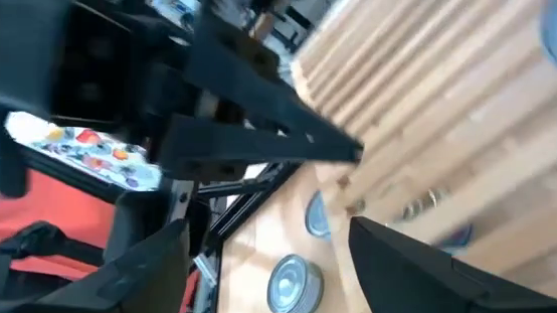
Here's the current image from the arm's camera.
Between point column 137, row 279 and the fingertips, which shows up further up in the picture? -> the fingertips
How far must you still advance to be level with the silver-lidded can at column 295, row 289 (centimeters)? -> 27.1
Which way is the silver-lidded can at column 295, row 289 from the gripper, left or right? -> right
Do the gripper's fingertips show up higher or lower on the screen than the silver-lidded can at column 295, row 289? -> higher
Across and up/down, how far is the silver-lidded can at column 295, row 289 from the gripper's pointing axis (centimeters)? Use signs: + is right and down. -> (6.1, 24.5)
